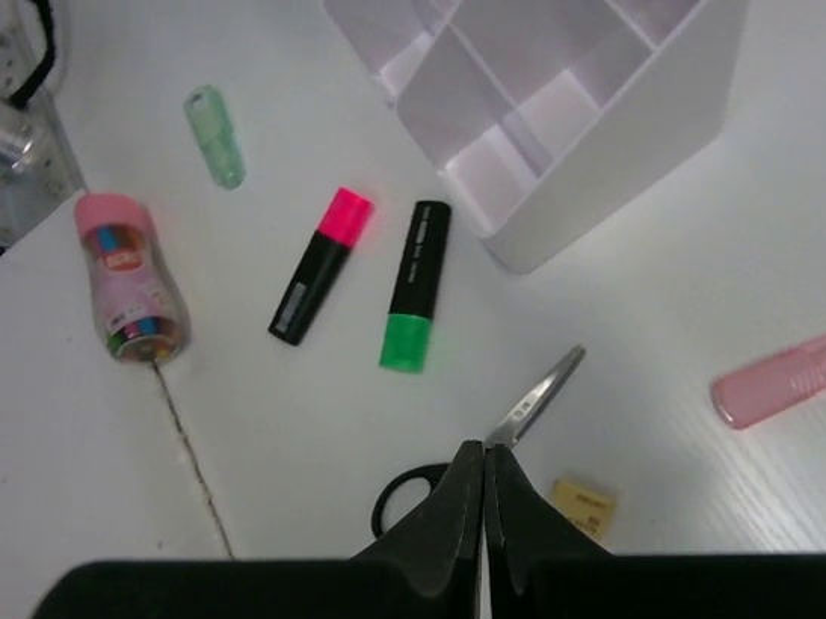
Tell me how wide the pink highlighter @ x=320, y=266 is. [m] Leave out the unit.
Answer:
0.025
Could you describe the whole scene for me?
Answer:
Seen from above, a white tabletop holds two highlighters, a pair of scissors, a small yellowish block and a few small pink and green items. A white organizer with compartments sits at the top, and a clear bottle with a pink cap and colorful contents is on the left. Dark gripper fingers reach in from the bottom edge.
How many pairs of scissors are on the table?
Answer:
Just one pair.
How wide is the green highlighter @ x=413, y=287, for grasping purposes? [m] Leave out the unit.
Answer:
0.024
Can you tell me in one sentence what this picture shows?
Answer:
A robot gripper's view of a white surface with stationery items, small containers and a white divided organizer on it.
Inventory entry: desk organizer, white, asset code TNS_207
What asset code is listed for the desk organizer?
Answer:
The asset code listed is TNS_207.
